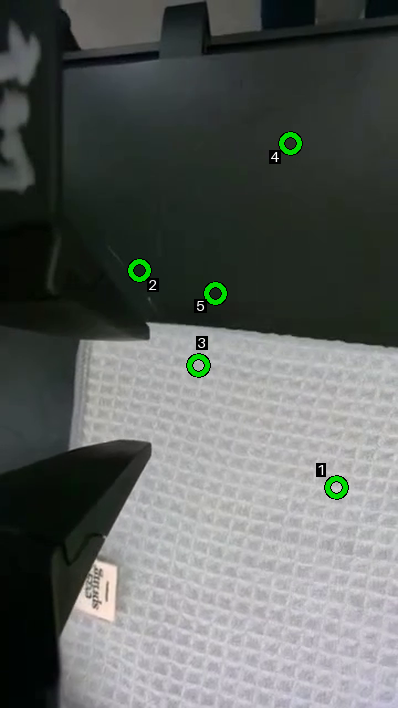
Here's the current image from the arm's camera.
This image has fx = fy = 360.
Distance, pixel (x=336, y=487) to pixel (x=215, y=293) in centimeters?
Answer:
11 cm
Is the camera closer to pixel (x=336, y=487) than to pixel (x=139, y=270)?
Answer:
Yes
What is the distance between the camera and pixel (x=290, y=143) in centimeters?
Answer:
18 cm
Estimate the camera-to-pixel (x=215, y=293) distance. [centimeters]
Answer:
18 cm
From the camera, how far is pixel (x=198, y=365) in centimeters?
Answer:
18 cm
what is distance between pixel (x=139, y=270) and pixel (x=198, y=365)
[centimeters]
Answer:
6 cm
